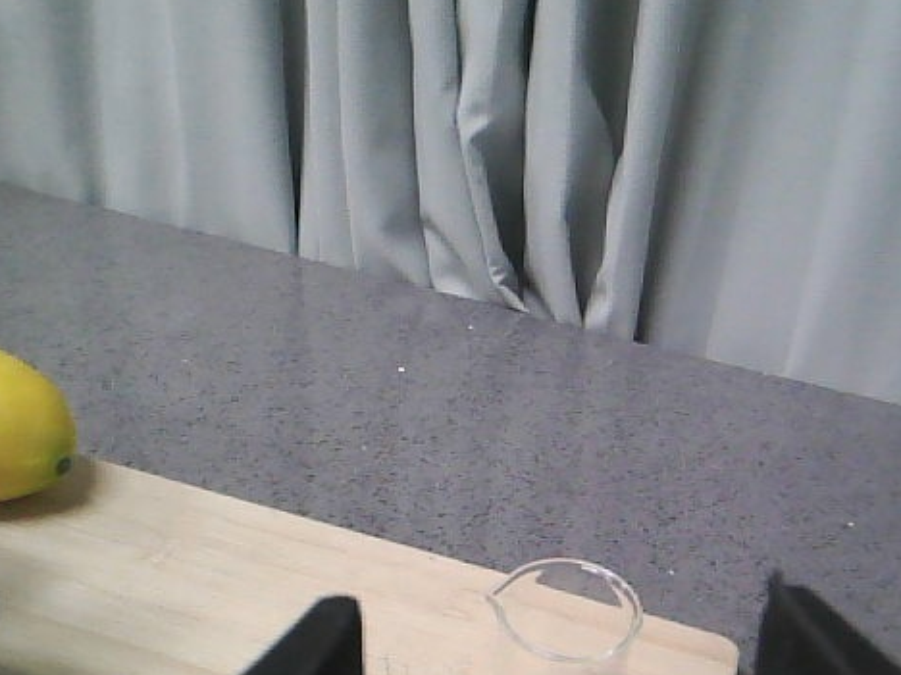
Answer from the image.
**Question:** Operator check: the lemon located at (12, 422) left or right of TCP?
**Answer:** Left.

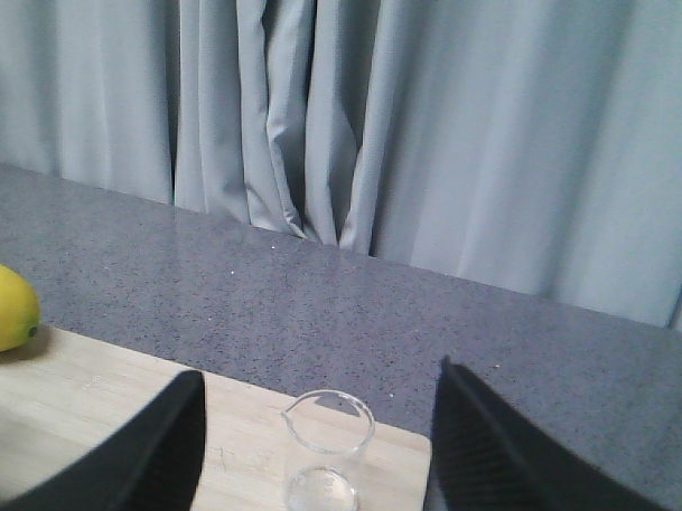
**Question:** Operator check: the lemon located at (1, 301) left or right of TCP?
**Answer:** Left.

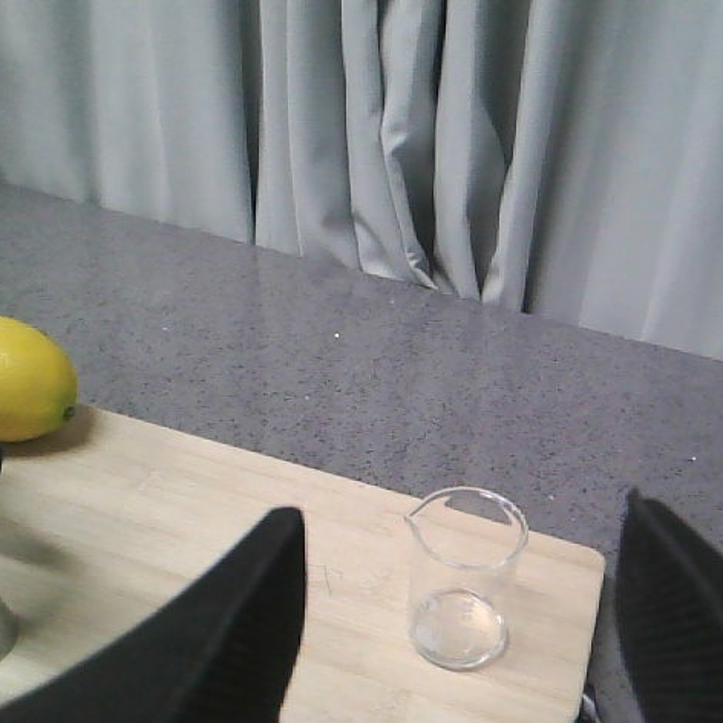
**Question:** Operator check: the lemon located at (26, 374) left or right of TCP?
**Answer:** Left.

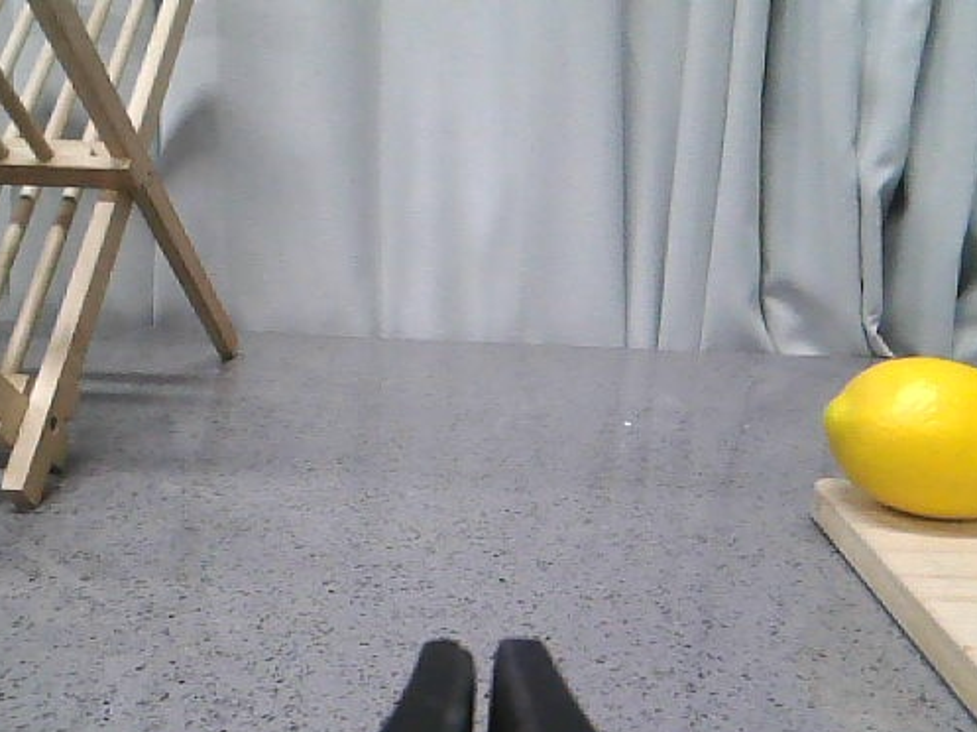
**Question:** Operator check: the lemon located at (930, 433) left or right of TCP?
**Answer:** Right.

